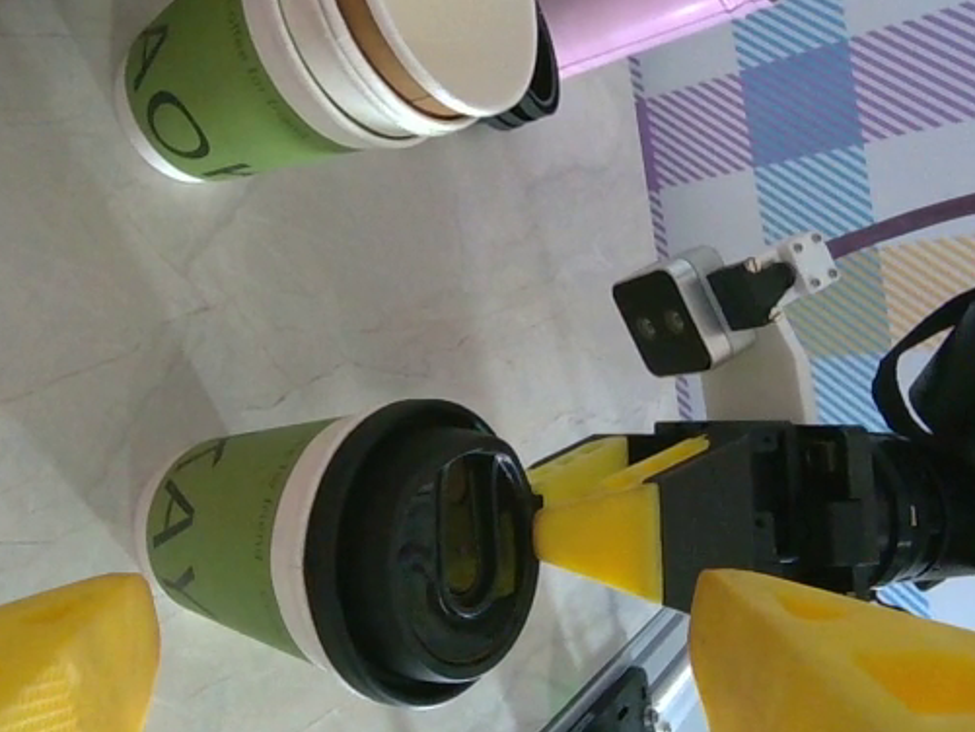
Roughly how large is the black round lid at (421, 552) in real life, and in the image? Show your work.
Physical span ≈ 8.6 cm
Edge pixels: (421, 402), (421, 705)
Span in the image = 705 - 402 = 303 px
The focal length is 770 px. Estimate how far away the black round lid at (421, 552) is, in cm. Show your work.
Distance from the camera = focal length * physical span / span in the image = 770 * 8.6 / 303 = 21.9 cm
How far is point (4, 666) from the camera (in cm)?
6.9
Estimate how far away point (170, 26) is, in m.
0.258
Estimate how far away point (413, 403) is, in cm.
22.7
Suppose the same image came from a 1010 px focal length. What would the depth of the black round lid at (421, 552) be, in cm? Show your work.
Distance from the camera = focal length * physical span / span in the image = 1010 * 8.6 / 303 = 28.7 cm
